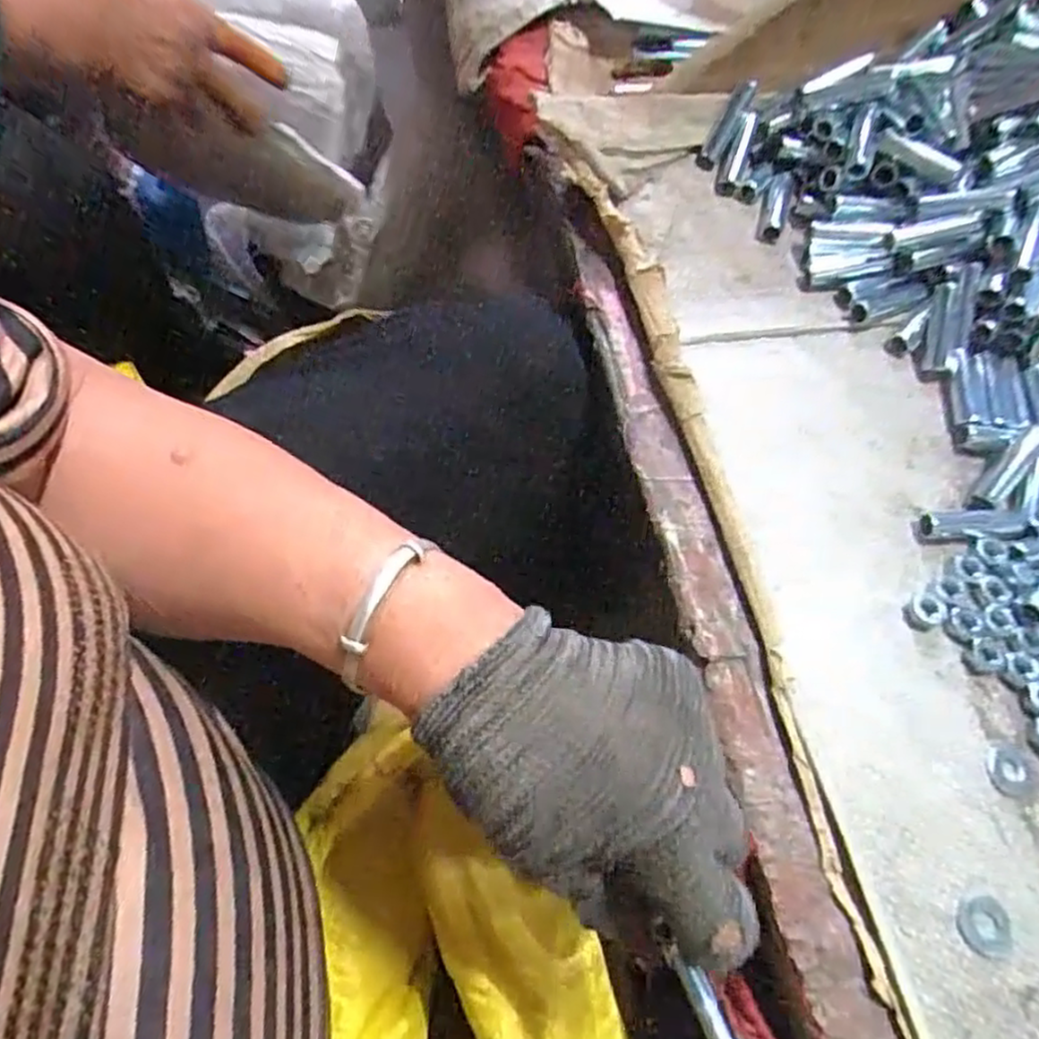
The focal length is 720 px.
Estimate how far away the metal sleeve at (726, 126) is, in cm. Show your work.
Edge pixels: (751, 81), (703, 169)
True span ≈ 5.6 cm
Span in pixels = √((751 − 703)² + (169 − 81)²) = 100 px
Distance from the camera = focal length × true span ÷ span in pixels = 720 × 5.6 ÷ 100 = 40.3 cm
